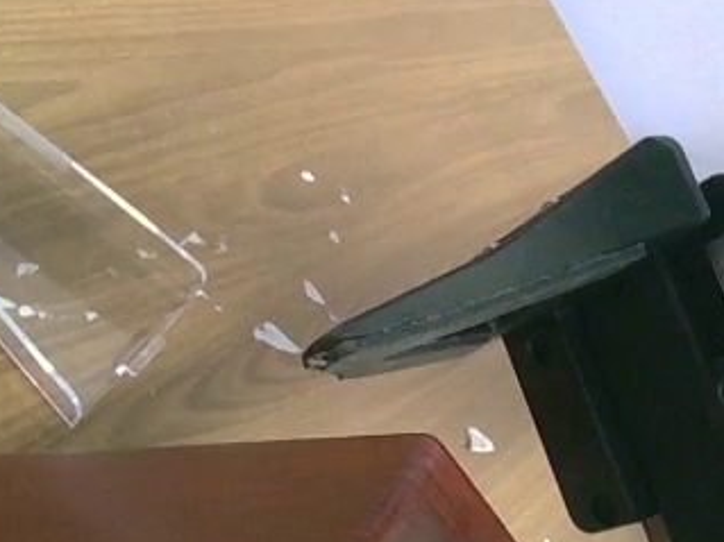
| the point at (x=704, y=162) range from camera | 0.693 m |
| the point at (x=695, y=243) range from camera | 0.187 m |
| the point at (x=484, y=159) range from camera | 0.532 m |
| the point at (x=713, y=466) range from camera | 0.178 m |
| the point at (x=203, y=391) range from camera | 0.330 m |
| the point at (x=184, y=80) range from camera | 0.394 m |
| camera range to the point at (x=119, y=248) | 0.333 m |
